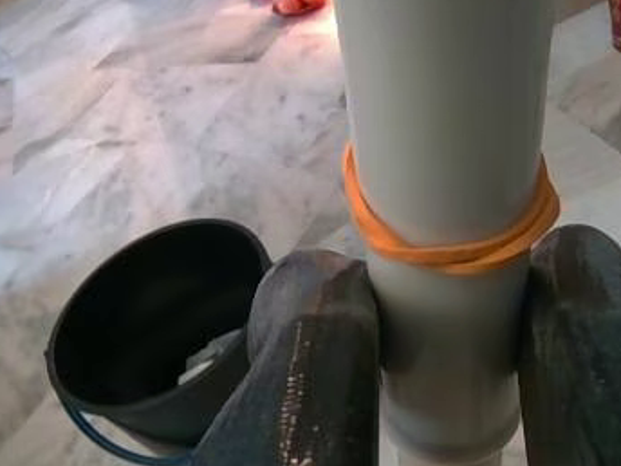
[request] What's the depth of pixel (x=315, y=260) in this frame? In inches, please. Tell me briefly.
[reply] From where the picture was taken, pixel (x=315, y=260) is about 3.7 in away.
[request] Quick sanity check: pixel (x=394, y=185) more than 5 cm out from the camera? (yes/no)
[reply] Yes
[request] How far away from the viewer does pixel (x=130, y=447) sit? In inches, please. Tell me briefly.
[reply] The distance between the lens and pixel (x=130, y=447) is 37.7 in.
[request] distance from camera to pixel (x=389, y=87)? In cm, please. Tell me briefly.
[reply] In this image, the depth of pixel (x=389, y=87) is roughly 6.7 cm.
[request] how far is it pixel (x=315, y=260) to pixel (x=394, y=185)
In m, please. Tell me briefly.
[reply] Measured in 3D, the distance from pixel (x=315, y=260) to pixel (x=394, y=185) is 0.024 m.
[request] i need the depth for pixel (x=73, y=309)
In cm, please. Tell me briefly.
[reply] In camera coordinates, pixel (x=73, y=309) has a depth of 95.2 cm.
